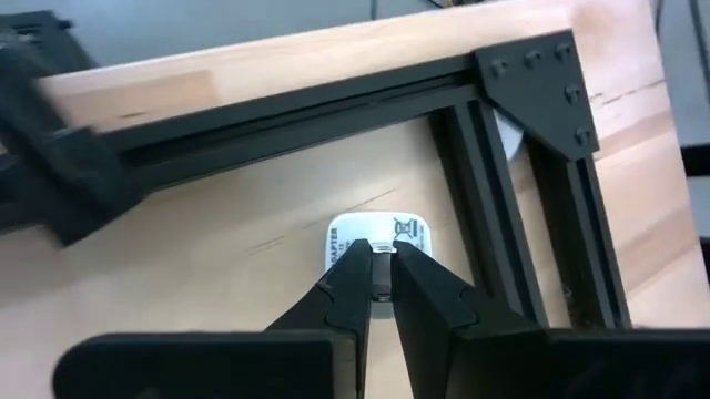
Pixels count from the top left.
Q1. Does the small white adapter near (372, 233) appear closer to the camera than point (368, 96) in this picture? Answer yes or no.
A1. yes

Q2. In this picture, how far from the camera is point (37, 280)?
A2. ~11.4 cm

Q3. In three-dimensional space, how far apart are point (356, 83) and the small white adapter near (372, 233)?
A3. ~5.7 cm

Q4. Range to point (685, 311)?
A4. ~23.6 cm

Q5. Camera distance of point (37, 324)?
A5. ~11.4 cm

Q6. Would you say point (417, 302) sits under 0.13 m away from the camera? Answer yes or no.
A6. yes

